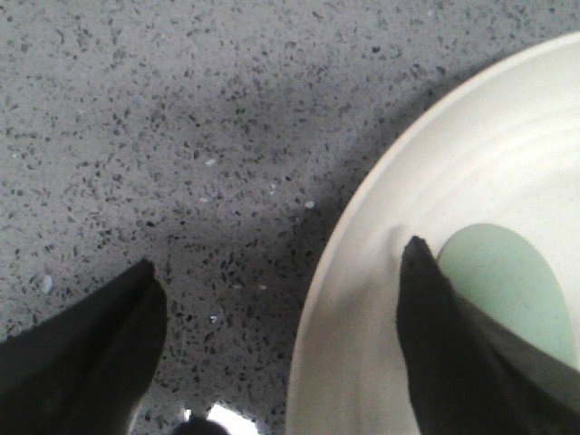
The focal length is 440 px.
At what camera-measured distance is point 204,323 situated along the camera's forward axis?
14.9 centimetres

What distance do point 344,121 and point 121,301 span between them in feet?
0.33

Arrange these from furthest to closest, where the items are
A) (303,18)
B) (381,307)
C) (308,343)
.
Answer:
(303,18) → (381,307) → (308,343)

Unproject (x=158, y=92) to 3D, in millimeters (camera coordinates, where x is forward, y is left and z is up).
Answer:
(165, 49, 39)

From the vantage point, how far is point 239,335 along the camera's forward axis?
148 millimetres

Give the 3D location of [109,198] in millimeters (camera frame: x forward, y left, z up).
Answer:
(158, 64, 0)

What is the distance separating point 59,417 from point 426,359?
0.241 feet

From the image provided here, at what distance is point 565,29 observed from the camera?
0.544 feet

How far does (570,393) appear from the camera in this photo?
6.5cm

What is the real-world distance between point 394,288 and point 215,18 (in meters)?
0.12

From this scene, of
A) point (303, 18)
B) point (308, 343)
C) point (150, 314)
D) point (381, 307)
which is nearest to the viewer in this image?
point (150, 314)

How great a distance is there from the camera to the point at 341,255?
0.13 metres

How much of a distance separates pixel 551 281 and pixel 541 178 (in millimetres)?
34

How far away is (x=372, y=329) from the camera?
0.15 metres

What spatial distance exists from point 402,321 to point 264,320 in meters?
0.05

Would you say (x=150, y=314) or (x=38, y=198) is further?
(x=38, y=198)

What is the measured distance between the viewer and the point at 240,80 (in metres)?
0.17

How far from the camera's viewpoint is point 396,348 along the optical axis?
0.480 ft

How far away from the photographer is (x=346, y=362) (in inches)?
5.54

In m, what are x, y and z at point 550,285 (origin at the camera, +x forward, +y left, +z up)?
(0.148, -0.086, -0.029)

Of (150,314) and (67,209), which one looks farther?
(67,209)

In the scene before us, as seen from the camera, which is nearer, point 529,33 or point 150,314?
point 150,314

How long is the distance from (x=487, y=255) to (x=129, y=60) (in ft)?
0.48
